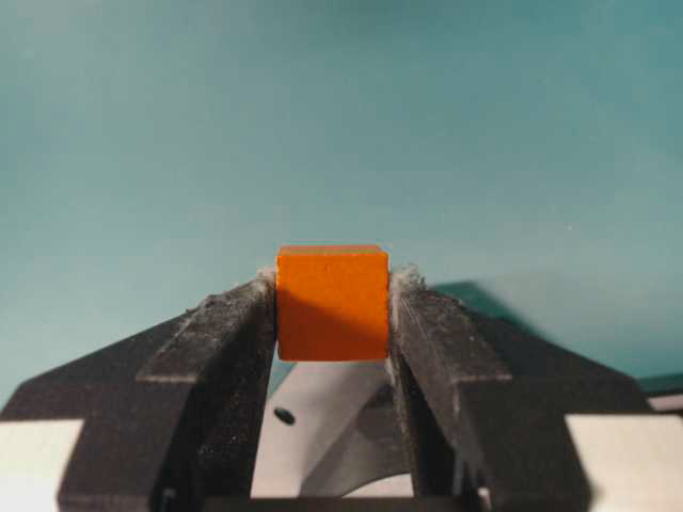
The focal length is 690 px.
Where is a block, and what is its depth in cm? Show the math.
Position in the image: (333, 303)
Edge pixels: (332, 246), (332, 361)
Apparent span = 361 - 246 = 115 px
Real span: about 2.4 cm
Distance = focal length * real span / apparent span = 690 * 2.4 / 115 = 14.4 cm
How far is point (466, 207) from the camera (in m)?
0.35
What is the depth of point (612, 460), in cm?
7.7
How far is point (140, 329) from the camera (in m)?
0.37
